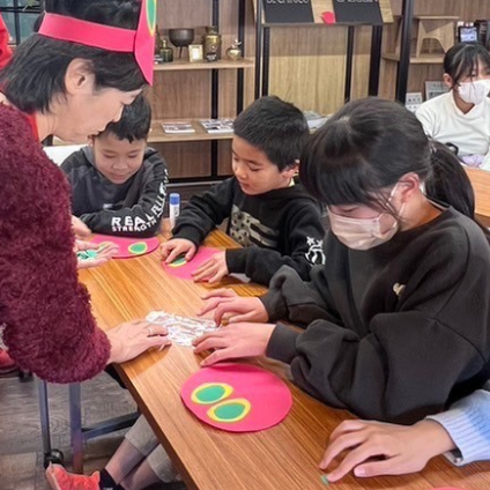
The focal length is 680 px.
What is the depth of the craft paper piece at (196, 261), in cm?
175.2
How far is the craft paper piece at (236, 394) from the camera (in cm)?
116.9
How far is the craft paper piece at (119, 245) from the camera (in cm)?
188.8
